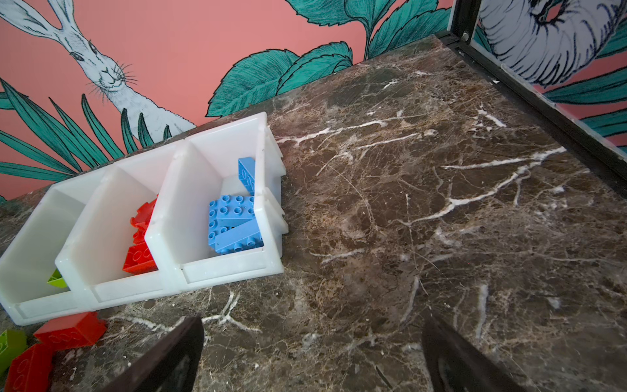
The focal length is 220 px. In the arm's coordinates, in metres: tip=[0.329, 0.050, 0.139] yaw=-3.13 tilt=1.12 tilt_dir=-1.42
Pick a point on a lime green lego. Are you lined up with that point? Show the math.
Lime green lego: pixel (55, 281)
Going straight down, the gripper lands at: (349, 352)
Offset right in the picture ≈ -0.371 m
Offset up in the picture ≈ 0.082 m
Picture right, in the arm's axes = (cos(yaw), sin(yaw)) = (cos(-3.13), sin(-3.13)) = (-1.000, -0.012)
Picture up, in the arm's axes = (-sin(yaw), cos(yaw)) = (0.012, -1.000)
Move = offset right · picture right + offset up · picture up = -0.371 · (-1.000, -0.012) + 0.082 · (0.012, -1.000) = (0.372, -0.078) m
Target = tip + move = (0.329, 0.050) + (0.372, -0.078) = (0.701, -0.028) m
Length of the move = √(0.372² + (-0.078)²) = 0.380 m
Lined up (within 0.02 m)? 0.380 ≥ 0.02, so no
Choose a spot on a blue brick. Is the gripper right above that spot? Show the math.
Blue brick: pixel (245, 162)
Going straight down, the gripper lands at: (349, 352)
Offset right in the picture ≈ -0.115 m
Offset up in the picture ≈ 0.208 m
Picture right, in the arm's axes = (cos(yaw), sin(yaw)) = (cos(-3.13), sin(-3.13)) = (-1.000, -0.012)
Picture up, in the arm's axes = (-sin(yaw), cos(yaw)) = (0.012, -1.000)
Move = offset right · picture right + offset up · picture up = -0.115 · (-1.000, -0.012) + 0.208 · (0.012, -1.000) = (0.117, -0.207) m
Target = tip + move = (0.329, 0.050) + (0.117, -0.207) = (0.446, -0.157) m
Length of the move = √(0.117² + (-0.207)²) = 0.238 m
Lined up (within 0.02 m)? 0.238 ≥ 0.02, so no
